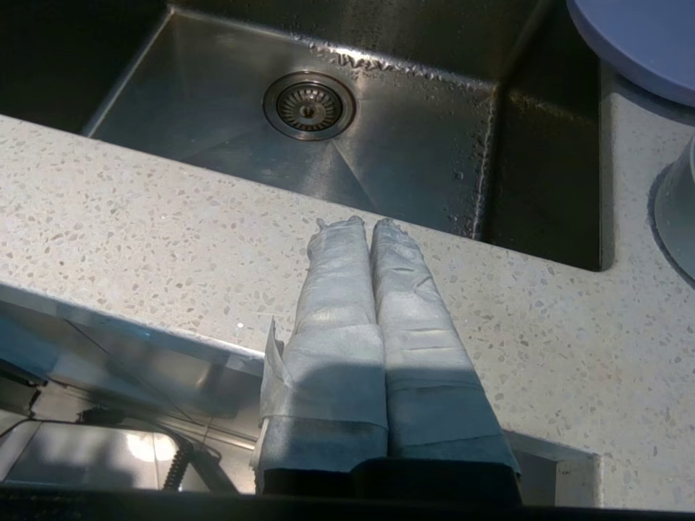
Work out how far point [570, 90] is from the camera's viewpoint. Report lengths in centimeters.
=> Looks like 42.2 centimeters.
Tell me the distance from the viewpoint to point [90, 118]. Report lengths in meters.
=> About 0.556 meters from the camera.
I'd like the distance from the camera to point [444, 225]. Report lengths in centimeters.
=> Its depth is about 54.7 centimeters.
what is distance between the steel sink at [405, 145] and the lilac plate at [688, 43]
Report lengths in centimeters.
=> That's roughly 30.8 centimeters.
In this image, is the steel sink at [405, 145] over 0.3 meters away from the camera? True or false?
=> true
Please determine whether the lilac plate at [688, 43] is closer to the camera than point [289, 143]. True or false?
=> true
